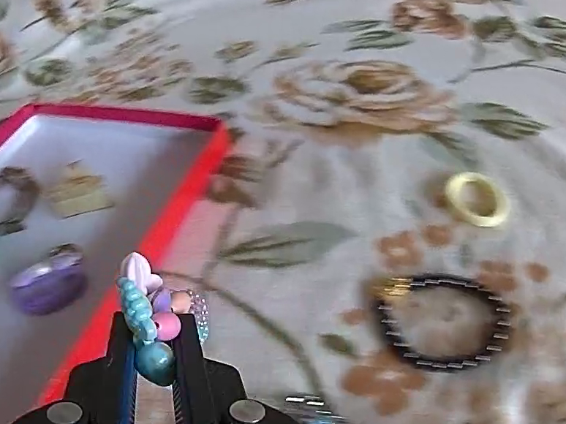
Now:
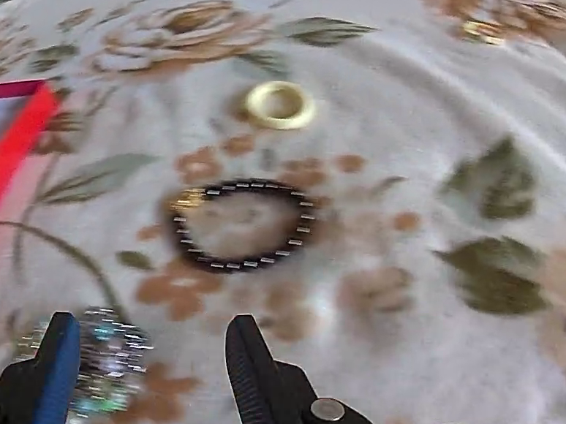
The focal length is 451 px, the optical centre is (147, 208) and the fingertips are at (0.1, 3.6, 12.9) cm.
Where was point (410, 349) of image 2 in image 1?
out of view
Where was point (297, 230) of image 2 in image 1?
[494, 336]
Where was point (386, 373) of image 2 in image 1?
out of view
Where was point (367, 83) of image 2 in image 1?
[548, 188]
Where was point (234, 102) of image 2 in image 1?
[431, 187]
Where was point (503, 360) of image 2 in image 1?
out of view
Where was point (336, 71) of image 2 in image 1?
[521, 169]
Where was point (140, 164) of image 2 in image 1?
[337, 237]
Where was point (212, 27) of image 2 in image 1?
[395, 94]
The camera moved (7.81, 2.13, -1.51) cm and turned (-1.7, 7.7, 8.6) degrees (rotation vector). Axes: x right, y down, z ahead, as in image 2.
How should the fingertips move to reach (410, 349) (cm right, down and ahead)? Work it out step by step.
Same point in image 1: out of view, so can't triangulate
Estimated depth ~ 13.8 cm
Right of the camera ~ 9.6 cm
Down from the camera ~ 5.1 cm
Offset = (right, down, depth) - fingertips = (9.6, 5.1, 13.8) - (0.1, 3.6, 12.9) = (9.5, 1.5, 0.9) cm
Between the fingers? no
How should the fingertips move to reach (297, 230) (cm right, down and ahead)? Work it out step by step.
Same point in image 1: (494, 336)
Lens distortion: too large to triangulate
Estimated depth ~ 19.5 cm
Right of the camera ~ 6.7 cm
Down from the camera ~ 1.0 cm
Offset = (right, down, depth) - fingertips = (6.7, 1.0, 19.5) - (0.1, 3.6, 12.9) = (6.6, -2.6, 6.6) cm
Between the fingers? no
